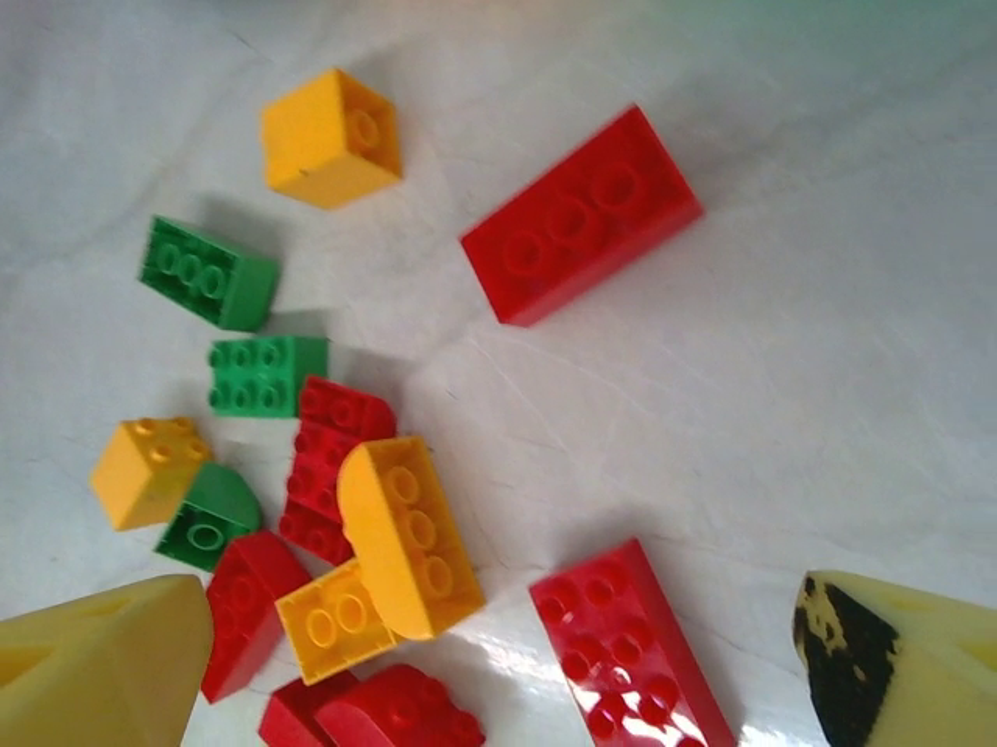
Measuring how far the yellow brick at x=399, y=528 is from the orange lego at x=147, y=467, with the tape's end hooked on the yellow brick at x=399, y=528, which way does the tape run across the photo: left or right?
left

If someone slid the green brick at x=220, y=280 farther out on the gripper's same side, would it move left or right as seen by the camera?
left

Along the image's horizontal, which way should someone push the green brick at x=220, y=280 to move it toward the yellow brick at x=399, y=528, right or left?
right

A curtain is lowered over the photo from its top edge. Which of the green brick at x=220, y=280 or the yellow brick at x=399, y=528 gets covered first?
the green brick

